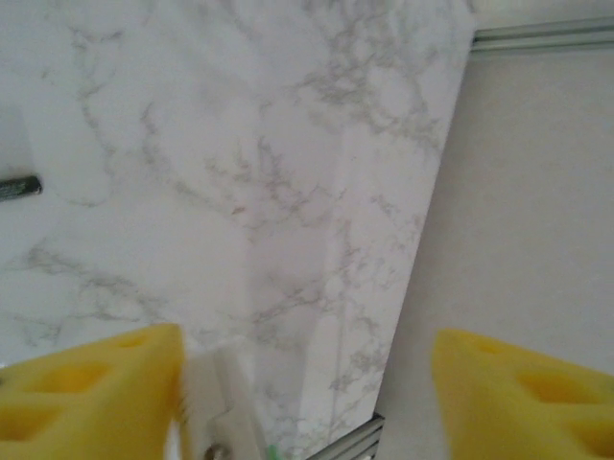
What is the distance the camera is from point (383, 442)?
704mm

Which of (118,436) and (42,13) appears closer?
(118,436)

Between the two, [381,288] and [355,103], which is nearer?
[355,103]

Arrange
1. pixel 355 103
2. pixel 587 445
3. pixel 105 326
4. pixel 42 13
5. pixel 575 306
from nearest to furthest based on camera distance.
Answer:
pixel 587 445 < pixel 42 13 < pixel 105 326 < pixel 355 103 < pixel 575 306

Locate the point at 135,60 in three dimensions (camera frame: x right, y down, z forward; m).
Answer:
(-0.102, -0.101, 0.224)

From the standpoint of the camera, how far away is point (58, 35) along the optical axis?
0.19 metres

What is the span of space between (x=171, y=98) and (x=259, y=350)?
0.25 metres

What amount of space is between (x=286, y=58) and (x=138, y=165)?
15.8 centimetres

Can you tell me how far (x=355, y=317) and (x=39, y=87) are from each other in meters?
0.44

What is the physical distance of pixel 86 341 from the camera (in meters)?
0.24

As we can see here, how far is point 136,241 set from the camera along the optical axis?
0.25 meters

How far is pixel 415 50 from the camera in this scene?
1.601ft

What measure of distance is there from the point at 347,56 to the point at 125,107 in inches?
9.45

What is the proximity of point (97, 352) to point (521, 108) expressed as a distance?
2.434 ft

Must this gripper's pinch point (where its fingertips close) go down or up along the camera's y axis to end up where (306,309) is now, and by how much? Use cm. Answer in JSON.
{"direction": "down", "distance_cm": 6.1}

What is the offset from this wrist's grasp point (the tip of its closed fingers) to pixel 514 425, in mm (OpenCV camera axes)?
(33, 2, -35)

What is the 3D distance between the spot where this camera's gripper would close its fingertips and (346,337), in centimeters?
43.9

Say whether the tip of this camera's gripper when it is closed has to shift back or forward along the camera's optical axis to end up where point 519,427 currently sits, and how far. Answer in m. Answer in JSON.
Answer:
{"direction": "back", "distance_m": 0.037}

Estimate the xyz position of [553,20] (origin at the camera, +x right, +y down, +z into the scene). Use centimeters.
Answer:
(40.0, -33.6, 60.1)

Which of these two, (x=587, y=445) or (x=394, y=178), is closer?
(x=587, y=445)

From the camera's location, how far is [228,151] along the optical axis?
0.29 metres

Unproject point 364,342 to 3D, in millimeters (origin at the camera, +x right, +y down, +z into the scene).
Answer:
(87, 171, 561)

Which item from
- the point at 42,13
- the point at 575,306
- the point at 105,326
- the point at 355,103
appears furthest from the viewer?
the point at 575,306

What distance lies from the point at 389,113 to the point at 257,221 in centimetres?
24.6

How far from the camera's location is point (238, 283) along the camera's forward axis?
33.3 centimetres

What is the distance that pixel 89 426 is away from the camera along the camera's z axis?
0.187 ft

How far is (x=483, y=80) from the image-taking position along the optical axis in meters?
0.69
